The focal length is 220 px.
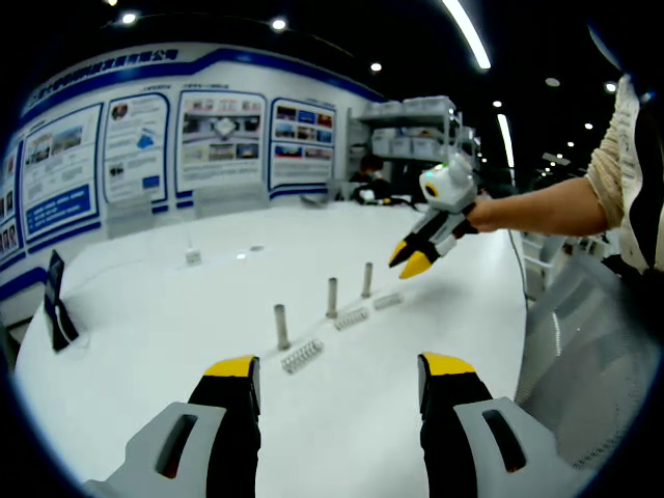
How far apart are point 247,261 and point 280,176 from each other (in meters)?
2.06

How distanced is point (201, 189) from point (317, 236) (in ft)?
2.28

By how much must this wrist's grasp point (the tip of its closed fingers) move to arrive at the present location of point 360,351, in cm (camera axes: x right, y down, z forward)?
(2.6, 5.5, 12.3)

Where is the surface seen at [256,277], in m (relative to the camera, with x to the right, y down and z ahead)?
(-0.149, 0.044, 0.397)

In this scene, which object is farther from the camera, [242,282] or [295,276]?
[295,276]

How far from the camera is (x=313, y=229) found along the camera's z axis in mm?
746

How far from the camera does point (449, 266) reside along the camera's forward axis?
0.49 meters

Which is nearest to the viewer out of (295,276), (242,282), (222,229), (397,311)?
(397,311)

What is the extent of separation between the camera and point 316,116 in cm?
231.5

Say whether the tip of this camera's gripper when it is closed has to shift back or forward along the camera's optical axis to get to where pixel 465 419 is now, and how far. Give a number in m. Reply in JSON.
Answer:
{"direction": "back", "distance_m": 0.070}

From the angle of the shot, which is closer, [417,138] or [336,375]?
[336,375]

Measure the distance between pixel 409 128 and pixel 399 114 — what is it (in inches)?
27.73

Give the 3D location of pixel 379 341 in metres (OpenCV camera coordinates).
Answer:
(0.054, 0.108, 0.254)

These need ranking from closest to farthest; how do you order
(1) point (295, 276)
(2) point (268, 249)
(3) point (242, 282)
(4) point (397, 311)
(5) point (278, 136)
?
1. (4) point (397, 311)
2. (3) point (242, 282)
3. (1) point (295, 276)
4. (2) point (268, 249)
5. (5) point (278, 136)

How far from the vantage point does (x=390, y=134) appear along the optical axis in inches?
100.66

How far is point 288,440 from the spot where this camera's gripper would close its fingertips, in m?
0.10

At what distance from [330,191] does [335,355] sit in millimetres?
2319

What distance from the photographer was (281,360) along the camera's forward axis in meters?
0.21

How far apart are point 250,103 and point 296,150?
790 millimetres

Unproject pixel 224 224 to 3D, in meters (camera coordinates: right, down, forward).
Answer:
(-0.440, -0.118, 0.792)

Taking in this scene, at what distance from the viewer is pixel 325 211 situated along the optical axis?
3.613 feet

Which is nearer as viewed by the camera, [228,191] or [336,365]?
[336,365]

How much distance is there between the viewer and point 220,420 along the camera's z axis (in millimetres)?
49

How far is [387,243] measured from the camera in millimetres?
631

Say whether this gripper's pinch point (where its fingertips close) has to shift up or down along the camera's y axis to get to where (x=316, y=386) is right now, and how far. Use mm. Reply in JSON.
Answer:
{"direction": "down", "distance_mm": 72}

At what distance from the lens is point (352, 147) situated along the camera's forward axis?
2812mm

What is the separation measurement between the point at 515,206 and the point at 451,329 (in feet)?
0.69
